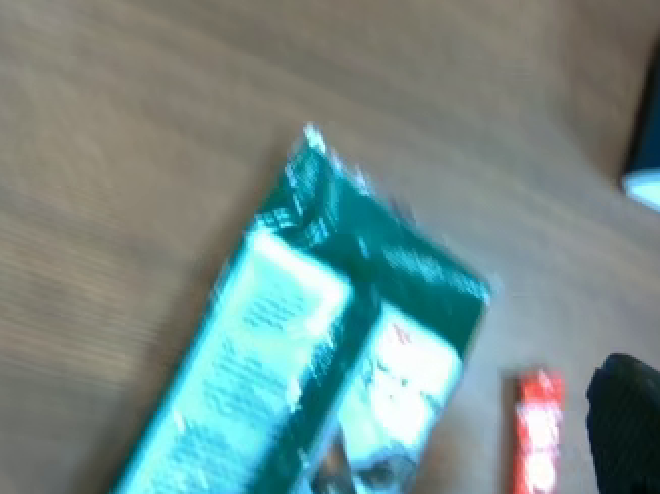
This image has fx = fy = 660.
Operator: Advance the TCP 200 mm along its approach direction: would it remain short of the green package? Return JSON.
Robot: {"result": false}
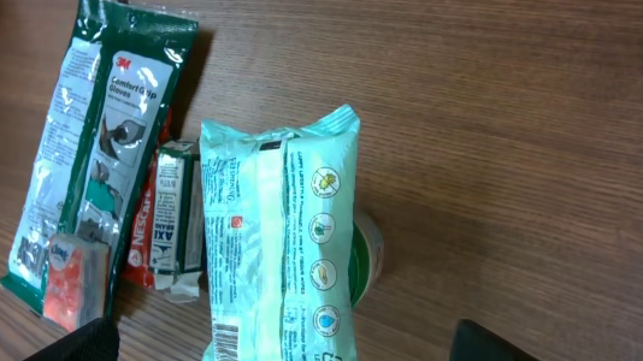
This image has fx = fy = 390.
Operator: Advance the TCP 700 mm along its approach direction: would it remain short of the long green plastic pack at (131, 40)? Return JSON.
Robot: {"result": false}
